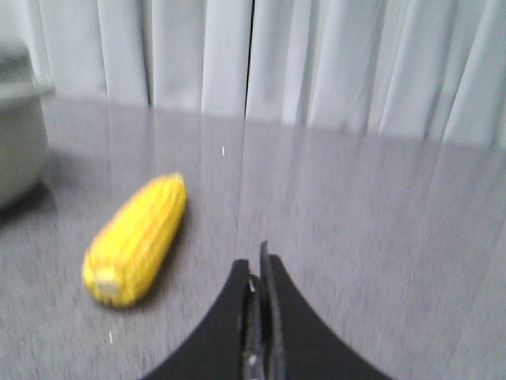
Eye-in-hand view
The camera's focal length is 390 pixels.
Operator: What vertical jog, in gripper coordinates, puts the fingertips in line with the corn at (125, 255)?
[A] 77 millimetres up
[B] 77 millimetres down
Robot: B
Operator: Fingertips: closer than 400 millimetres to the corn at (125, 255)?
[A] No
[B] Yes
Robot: B
